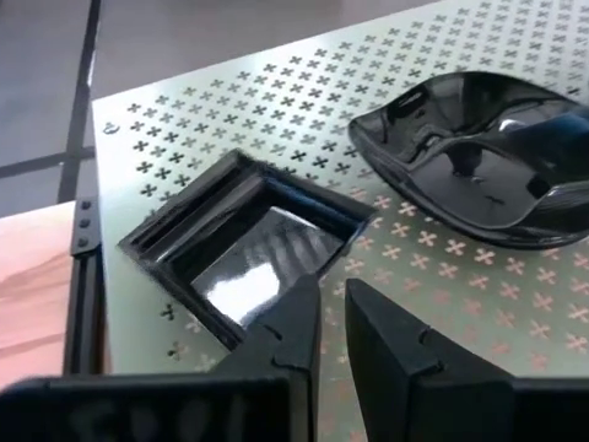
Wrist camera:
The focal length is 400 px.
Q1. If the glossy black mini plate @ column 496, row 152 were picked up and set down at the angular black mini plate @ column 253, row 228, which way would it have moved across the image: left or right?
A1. Left

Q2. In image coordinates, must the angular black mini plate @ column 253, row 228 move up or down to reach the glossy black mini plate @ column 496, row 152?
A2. Up

